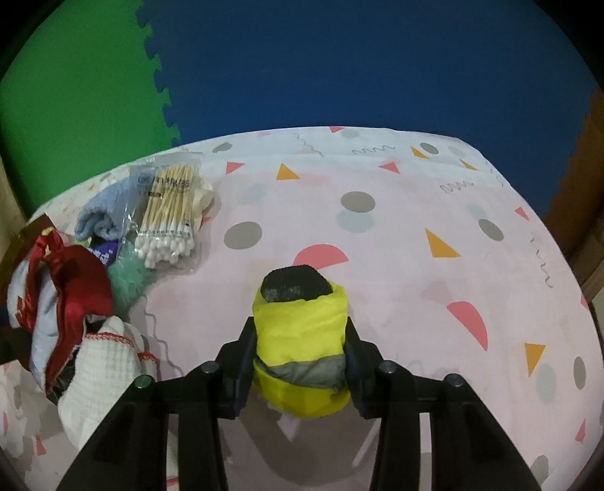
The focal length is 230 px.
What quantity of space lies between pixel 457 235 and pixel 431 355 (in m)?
0.11

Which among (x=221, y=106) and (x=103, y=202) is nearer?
(x=103, y=202)

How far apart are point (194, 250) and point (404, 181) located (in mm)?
217

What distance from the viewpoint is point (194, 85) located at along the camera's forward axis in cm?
27.8

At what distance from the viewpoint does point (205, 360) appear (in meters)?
0.12

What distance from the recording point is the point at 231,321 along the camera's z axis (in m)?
0.13

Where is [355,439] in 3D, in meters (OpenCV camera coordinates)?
(0.028, 0.087, 0.086)

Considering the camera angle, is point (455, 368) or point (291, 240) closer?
point (455, 368)

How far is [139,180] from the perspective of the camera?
0.489 feet

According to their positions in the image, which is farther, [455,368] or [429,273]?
[429,273]

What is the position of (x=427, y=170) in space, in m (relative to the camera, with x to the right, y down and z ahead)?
(0.160, -0.112, 0.240)

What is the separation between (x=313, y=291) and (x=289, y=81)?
1.105 ft

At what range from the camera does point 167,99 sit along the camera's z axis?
29.0 centimetres

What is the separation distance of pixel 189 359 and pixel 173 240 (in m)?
0.08

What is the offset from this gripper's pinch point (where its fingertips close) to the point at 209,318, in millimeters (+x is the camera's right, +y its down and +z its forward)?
(-56, 0, 6)

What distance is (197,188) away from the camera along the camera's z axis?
18.7cm

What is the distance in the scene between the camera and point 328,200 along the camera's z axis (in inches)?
7.98

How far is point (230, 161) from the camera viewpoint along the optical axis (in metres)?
0.27

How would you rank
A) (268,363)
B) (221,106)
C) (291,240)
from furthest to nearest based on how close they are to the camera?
(221,106)
(291,240)
(268,363)

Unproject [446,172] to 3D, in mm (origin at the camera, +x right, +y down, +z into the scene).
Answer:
(191, -113, 238)

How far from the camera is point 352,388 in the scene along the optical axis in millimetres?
77

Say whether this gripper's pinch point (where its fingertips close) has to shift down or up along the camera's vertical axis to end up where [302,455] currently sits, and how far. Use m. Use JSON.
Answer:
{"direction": "down", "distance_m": 0.057}

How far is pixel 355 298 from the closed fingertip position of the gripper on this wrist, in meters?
0.04

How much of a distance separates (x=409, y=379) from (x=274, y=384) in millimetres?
52

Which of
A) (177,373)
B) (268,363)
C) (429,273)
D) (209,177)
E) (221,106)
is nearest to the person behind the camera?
(268,363)

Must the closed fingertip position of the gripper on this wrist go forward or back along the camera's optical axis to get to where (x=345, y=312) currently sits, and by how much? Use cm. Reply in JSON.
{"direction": "back", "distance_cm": 2.5}

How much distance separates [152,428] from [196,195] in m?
0.18
